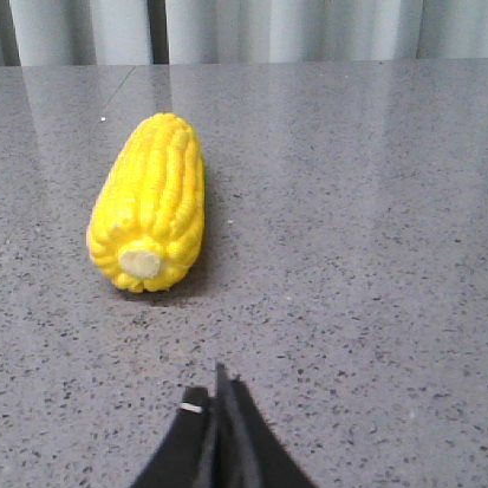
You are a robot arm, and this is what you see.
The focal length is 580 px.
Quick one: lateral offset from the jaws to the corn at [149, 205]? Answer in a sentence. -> Measured sideways from the fingers, the position of the corn at [149, 205] is 0.028 m to the left.
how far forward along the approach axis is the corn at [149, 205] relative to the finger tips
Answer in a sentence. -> Along the tool axis, the corn at [149, 205] sits beyond the tool tip by 0.139 m.
